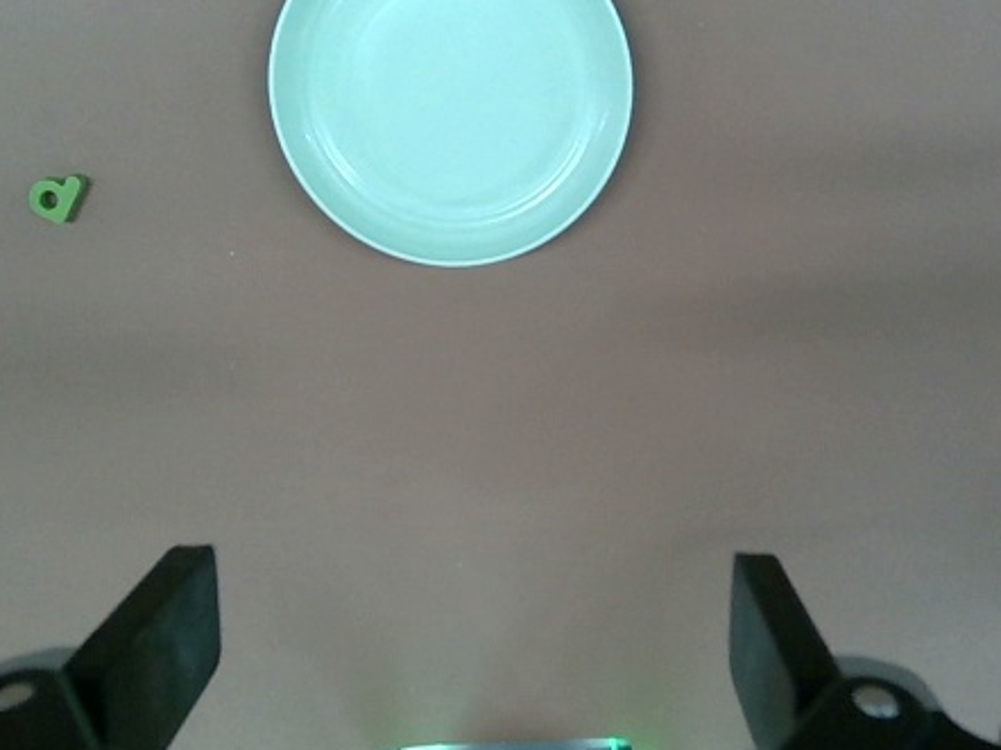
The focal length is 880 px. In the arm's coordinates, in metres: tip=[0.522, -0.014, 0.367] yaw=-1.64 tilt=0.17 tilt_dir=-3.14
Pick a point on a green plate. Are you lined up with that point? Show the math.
Green plate: pixel (451, 82)
Where the gripper would land: (507, 180)
Offset right in the image ~ -0.030 m
Offset up in the image ~ 0.057 m
Image right, in the arm's axes = (cos(yaw), sin(yaw)) = (cos(-1.64), sin(-1.64)) = (-0.069, -0.998)
Image up, in the arm's axes = (-sin(yaw), cos(yaw)) = (0.998, -0.069)
Move = offset right * image right + offset up * image up = -0.030 * (-0.069, -0.998) + 0.057 * (0.998, -0.069) = (0.059, 0.026) m
Goal = tip + move = (0.522, -0.014) + (0.059, 0.026) = (0.581, 0.012) m
Length of the move = sqrt(0.059**2 + 0.026**2) = 0.064 m
Lined up (within 0.02 m)? 0.064 >= 0.02, so no
